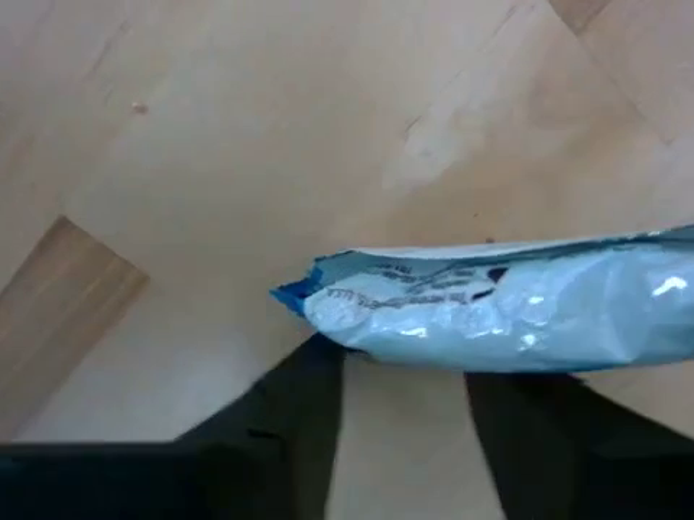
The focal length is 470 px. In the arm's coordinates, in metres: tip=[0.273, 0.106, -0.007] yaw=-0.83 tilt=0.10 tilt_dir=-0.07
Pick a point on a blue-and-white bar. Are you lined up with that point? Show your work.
Blue-and-white bar: pixel (548, 302)
Going straight down, the gripper lands at: (404, 341)
Offset right in the picture ≈ 0.014 m
Offset up in the picture ≈ 0.025 m
Picture right, in the arm's axes = (cos(yaw), sin(yaw)) = (cos(-0.83), sin(-0.83)) = (0.675, -0.738)
Picture up, in the arm's axes = (-sin(yaw), cos(yaw)) = (0.738, 0.675)
Move = offset right × picture right + offset up × picture up = 0.014 × (0.675, -0.738) + 0.025 × (0.738, 0.675) = (0.028, 0.007) m
Target = tip + move = (0.273, 0.106) + (0.028, 0.007) = (0.301, 0.113) m
Length of the move = √(0.028² + 0.007²) = 0.029 m
Lined up (within 0.02 m)? 0.029 ≥ 0.02, so no
